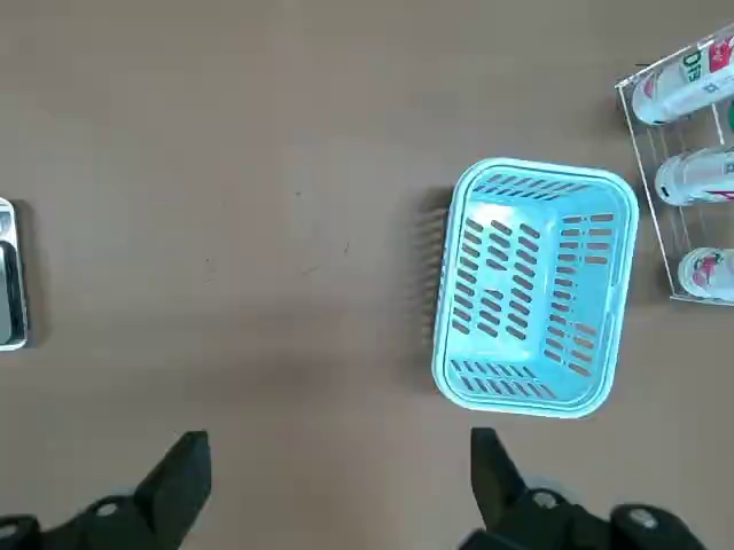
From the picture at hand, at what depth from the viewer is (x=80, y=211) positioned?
1.987 feet

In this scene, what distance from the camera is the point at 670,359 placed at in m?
0.641

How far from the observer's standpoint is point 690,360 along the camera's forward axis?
25.27 inches

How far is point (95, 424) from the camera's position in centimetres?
62.7

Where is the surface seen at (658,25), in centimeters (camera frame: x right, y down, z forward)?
(39.9, -34.6, 60.7)

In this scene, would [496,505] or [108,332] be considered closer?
[496,505]

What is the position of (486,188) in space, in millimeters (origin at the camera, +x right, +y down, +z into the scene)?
(151, -113, 567)

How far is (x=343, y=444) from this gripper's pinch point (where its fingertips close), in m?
0.518

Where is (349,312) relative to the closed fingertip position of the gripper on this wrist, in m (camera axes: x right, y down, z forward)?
(-0.018, -0.005, 0.469)

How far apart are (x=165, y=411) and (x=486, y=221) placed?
0.527m

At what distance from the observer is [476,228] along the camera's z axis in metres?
0.616

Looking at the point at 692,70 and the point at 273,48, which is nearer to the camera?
the point at 692,70

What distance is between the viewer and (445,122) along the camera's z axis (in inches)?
23.98

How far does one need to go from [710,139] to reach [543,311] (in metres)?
0.336

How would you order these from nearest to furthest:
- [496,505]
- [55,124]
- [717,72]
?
[496,505], [717,72], [55,124]

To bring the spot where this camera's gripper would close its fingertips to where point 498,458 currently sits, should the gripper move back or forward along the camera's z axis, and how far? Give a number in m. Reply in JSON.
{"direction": "back", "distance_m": 0.040}

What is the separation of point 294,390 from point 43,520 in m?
0.409

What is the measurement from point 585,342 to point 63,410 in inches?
27.85

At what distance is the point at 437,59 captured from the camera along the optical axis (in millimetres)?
603

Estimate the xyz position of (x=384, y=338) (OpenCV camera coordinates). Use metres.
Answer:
(0.023, 0.087, 0.629)

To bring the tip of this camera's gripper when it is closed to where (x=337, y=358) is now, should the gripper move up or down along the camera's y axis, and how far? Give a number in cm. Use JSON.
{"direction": "down", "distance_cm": 6.0}

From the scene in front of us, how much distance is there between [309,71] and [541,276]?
1.404 ft

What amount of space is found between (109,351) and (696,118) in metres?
0.884

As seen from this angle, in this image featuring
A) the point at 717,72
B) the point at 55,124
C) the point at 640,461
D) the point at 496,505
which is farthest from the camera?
the point at 640,461

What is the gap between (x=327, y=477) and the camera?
0.641 metres

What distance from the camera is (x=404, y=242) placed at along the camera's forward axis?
61.9 cm
